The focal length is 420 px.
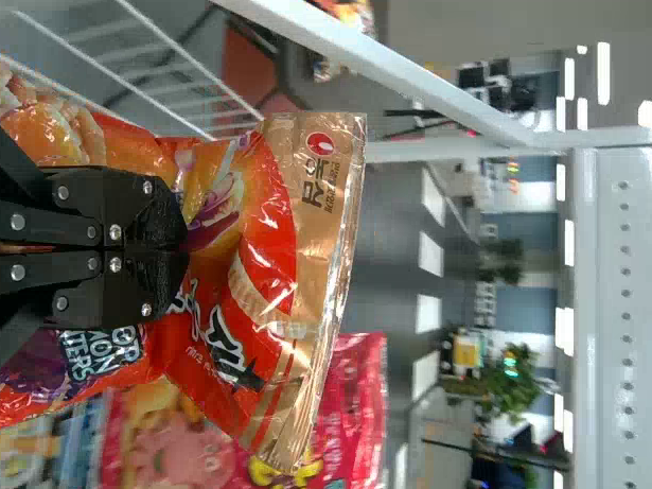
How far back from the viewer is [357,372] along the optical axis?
0.349 m

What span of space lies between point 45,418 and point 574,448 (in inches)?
18.17

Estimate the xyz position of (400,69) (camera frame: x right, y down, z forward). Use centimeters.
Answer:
(4.5, -10.7, 25.5)

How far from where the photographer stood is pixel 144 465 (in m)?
0.324

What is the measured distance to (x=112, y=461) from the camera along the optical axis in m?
0.333

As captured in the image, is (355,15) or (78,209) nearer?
(78,209)

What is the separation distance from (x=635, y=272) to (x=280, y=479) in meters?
0.306

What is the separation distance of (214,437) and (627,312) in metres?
0.317

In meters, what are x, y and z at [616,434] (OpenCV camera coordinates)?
(0.199, 0.131, 0.282)

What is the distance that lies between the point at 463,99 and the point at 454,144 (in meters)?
0.081

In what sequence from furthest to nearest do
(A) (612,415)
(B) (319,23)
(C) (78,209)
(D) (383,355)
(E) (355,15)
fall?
(E) (355,15) → (D) (383,355) → (A) (612,415) → (B) (319,23) → (C) (78,209)

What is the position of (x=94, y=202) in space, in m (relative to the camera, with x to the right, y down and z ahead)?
(-0.068, -0.013, 0.123)

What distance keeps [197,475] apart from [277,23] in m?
0.323

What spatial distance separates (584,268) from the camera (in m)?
0.303

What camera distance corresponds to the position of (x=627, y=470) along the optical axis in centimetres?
27.8

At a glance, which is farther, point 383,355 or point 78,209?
point 383,355

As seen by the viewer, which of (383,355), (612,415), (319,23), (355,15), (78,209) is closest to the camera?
(78,209)

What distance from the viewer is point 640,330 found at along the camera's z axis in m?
0.285

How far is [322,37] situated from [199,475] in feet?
1.060

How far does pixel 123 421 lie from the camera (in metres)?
0.332

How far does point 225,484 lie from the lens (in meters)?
0.323

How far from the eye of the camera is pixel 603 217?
0.305 meters

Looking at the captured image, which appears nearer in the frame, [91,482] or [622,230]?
[622,230]
